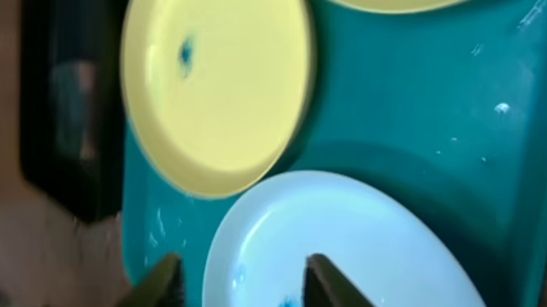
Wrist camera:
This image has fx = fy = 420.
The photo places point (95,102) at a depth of 39.5 centimeters.
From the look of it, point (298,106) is 23.9 centimeters from the camera.
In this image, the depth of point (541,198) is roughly 18.3 centimeters.
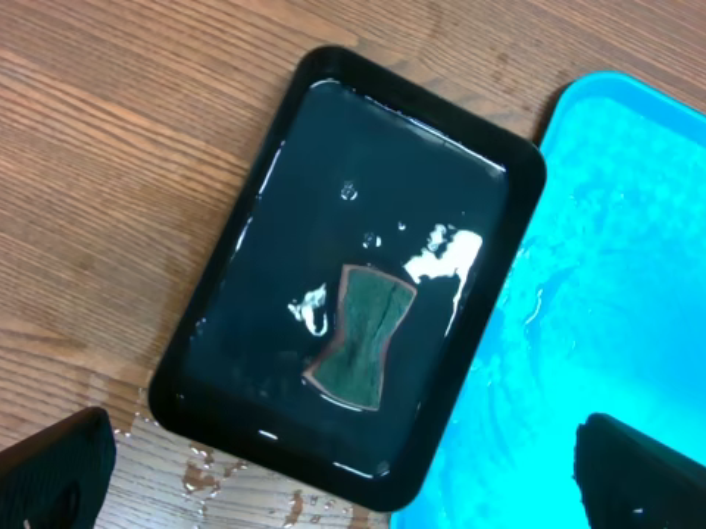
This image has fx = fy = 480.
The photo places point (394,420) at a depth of 35.0 centimeters.
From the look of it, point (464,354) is 34.1 centimeters from the camera.
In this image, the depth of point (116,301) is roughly 32.6 centimeters.
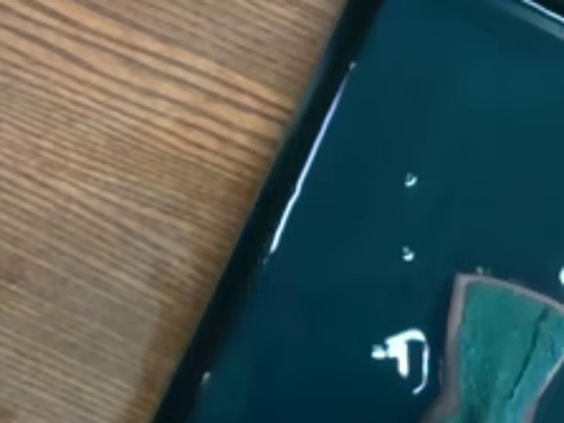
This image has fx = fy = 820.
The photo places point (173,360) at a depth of 34.8 centimeters.
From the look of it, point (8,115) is 36.4 centimeters from the camera.
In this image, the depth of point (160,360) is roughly 34.8 centimeters.
